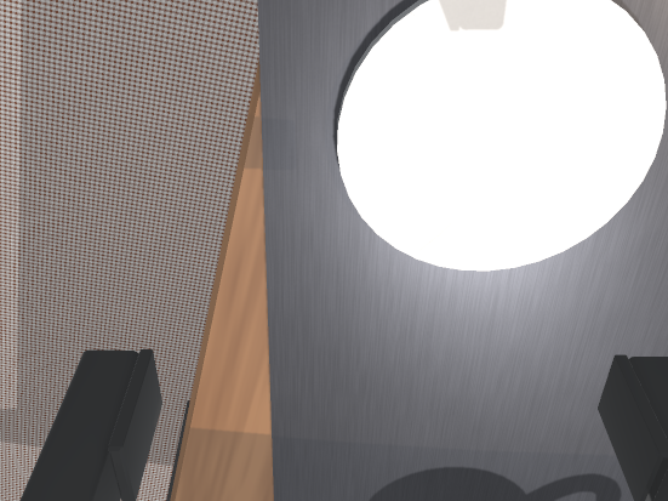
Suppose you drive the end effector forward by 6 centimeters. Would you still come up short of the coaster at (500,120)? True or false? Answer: True
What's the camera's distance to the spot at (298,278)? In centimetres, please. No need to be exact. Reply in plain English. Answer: 22 centimeters or so.
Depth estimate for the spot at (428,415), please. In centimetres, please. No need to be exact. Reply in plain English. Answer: The camera is 26 centimeters from the spot at (428,415).
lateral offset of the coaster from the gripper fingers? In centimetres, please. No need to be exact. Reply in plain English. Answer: Maybe 4 centimeters right.
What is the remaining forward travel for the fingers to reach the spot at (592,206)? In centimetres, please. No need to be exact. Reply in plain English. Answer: The spot at (592,206) is 8 centimeters ahead.
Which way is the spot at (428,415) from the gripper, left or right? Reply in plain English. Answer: Right for the spot at (428,415).
